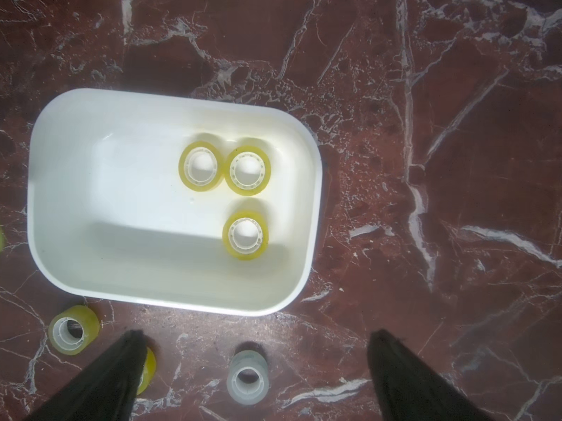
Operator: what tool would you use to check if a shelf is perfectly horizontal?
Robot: a spirit level
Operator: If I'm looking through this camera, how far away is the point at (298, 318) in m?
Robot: 0.277 meters
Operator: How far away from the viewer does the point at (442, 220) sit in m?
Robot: 0.282 meters
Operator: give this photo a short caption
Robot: small tape rolls in and around a tub
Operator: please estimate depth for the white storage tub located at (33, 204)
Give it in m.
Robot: 0.178 meters
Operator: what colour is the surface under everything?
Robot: reddish brown with white veins
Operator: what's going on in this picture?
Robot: a gripper's blurry dark fingers are over a marbled surface, where a white tub holds three small yellow rolls and a few more rolls lie outside it.
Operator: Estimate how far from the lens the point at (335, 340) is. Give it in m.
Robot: 0.283 meters
